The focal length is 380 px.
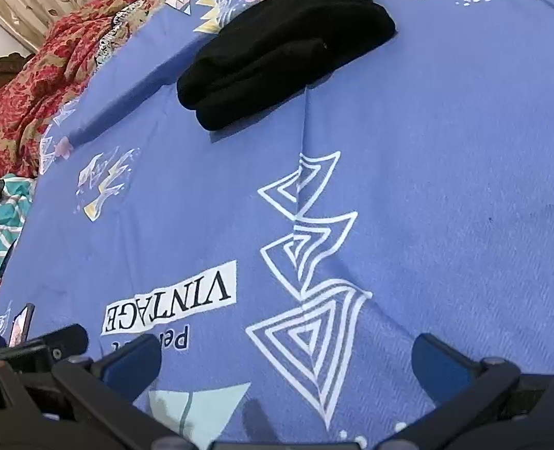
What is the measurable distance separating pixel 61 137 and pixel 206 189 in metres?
0.641

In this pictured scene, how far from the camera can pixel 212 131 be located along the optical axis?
1.378 ft

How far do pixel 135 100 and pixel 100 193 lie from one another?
248 millimetres

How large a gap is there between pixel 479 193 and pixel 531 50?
13.8cm

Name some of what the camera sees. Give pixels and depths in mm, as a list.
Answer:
- pants (288,49): 329 mm

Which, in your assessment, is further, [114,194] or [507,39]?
[114,194]

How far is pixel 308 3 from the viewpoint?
0.333 m

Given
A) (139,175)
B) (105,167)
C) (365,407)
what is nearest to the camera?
(365,407)

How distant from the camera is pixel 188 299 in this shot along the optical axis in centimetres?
27.9

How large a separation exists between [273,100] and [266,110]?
0.015 metres

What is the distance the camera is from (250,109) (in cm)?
37.8

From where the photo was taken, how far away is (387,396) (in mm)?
155

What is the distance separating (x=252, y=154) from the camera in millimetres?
345

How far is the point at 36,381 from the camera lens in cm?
7.4

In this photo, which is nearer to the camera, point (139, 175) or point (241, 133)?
point (241, 133)

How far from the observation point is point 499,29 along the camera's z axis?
0.804ft

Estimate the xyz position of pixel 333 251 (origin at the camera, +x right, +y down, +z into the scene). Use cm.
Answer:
(3.3, 1.5, 22.5)

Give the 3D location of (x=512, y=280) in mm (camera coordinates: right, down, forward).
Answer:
(108, 24, 152)
